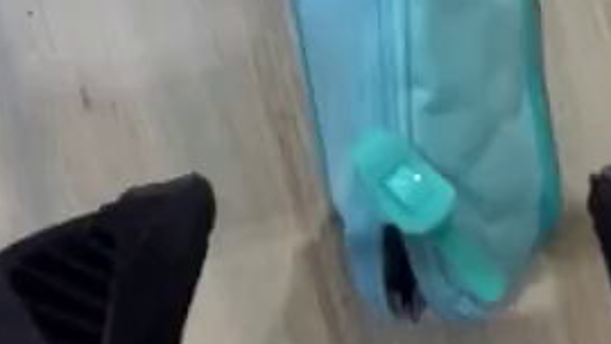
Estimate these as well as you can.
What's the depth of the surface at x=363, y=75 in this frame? I'd estimate 22.6 centimeters.
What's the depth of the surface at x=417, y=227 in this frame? I'd estimate 21.0 centimeters.
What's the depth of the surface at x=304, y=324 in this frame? I'd estimate 33.1 centimeters.
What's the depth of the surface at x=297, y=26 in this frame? I'd estimate 30.2 centimeters.
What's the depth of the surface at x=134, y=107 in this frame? I'd estimate 34.9 centimeters.
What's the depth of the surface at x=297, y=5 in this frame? I'd estimate 29.8 centimeters.
